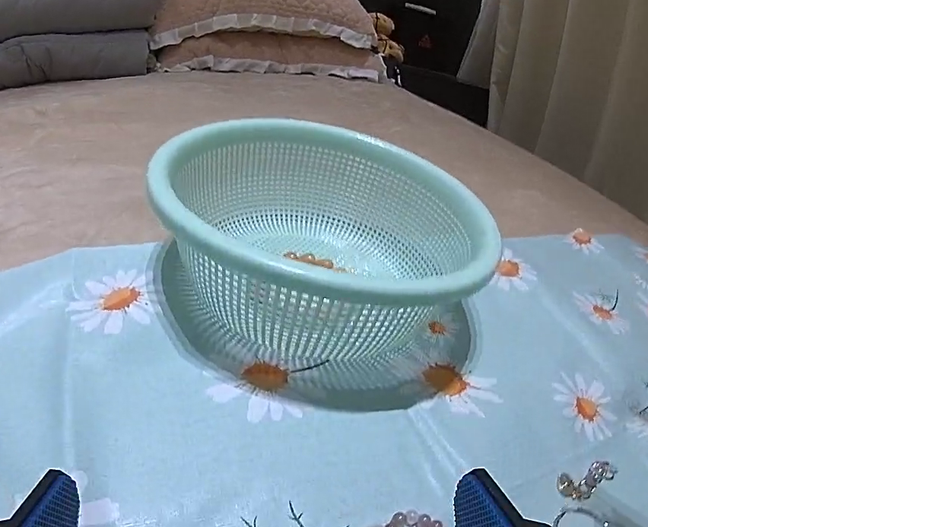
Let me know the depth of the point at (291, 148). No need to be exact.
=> Approximately 35 cm
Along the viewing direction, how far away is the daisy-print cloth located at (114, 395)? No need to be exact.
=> Approximately 20 cm
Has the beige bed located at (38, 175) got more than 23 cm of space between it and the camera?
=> Yes
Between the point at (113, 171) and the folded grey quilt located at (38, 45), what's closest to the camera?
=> The point at (113, 171)
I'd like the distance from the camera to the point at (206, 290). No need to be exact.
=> Approximately 24 cm
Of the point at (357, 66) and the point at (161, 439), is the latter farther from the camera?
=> No
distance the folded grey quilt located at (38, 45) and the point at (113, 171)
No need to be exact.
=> Approximately 85 cm
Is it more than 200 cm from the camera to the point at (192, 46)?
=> No
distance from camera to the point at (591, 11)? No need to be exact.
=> Approximately 116 cm
